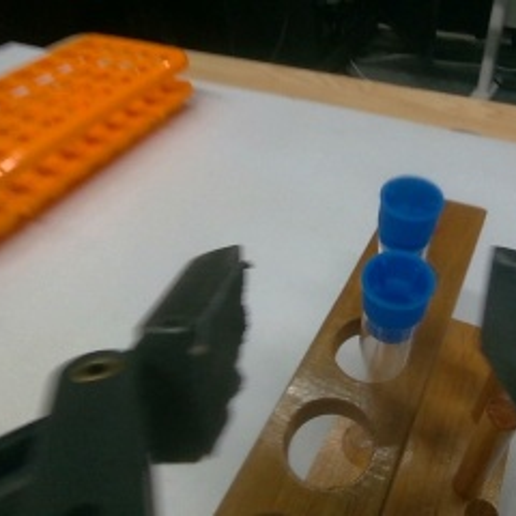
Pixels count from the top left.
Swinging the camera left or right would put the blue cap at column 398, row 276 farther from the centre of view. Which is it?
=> Left.
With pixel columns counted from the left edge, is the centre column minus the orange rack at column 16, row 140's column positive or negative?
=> Positive.
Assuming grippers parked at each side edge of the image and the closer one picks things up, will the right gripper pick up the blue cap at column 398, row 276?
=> Yes.
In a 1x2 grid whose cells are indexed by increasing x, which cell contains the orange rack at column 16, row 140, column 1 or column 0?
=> Column 0.
